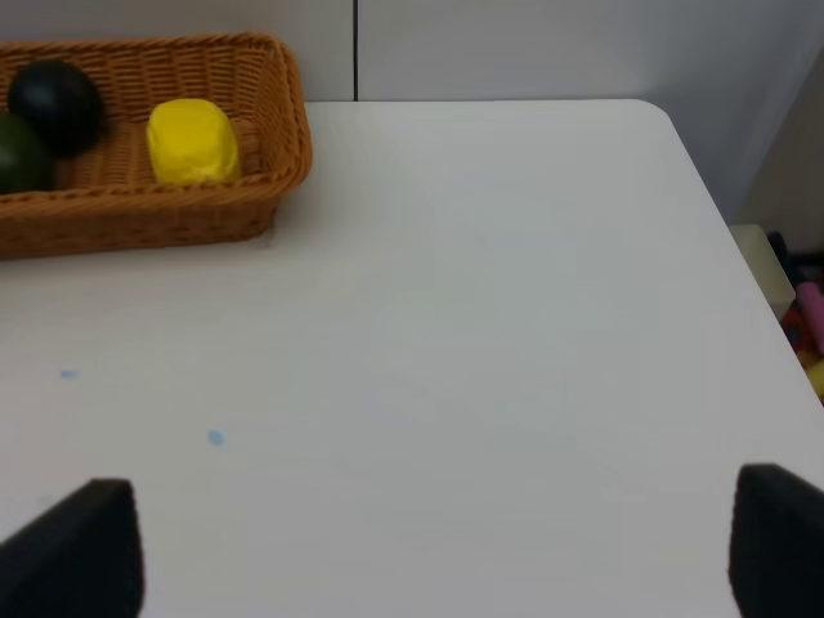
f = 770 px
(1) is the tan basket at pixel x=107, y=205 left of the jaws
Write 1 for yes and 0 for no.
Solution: 1
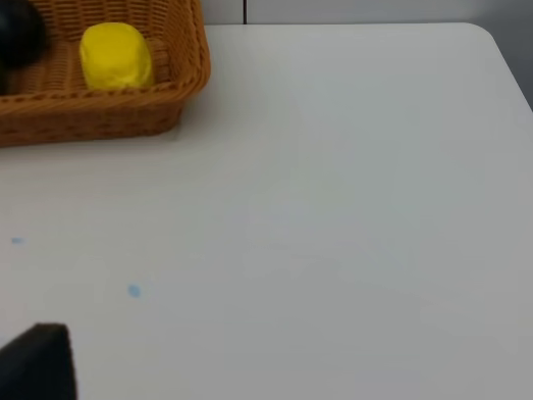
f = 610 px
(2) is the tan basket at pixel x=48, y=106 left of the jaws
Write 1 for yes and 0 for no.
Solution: 1
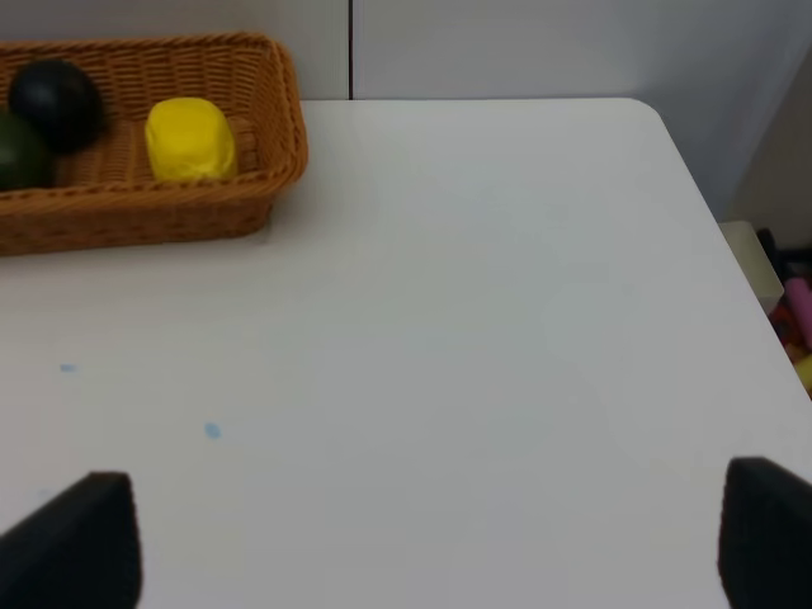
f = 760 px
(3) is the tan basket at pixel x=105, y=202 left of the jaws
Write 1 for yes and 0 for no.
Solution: 1
